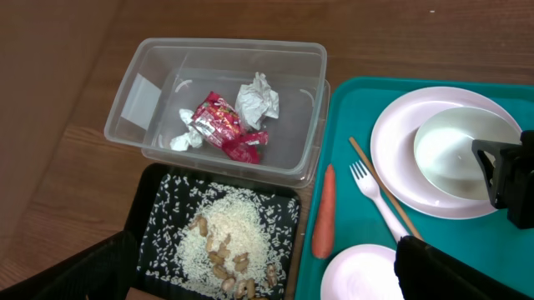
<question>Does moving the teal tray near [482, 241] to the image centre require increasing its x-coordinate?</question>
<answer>no</answer>
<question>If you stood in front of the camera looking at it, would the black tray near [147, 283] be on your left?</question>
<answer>no</answer>
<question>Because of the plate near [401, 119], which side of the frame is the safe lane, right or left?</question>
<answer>left</answer>
